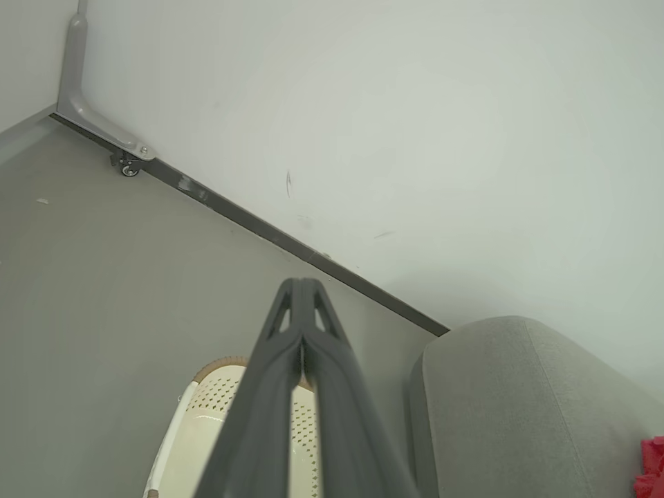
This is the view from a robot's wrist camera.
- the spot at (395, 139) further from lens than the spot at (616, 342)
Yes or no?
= No
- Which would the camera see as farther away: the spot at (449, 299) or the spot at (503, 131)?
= spot at (449, 299)
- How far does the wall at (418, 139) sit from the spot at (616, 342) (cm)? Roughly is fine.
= 90
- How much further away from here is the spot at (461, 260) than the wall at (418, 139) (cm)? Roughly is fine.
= 18
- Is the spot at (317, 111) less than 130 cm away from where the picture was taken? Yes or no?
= Yes
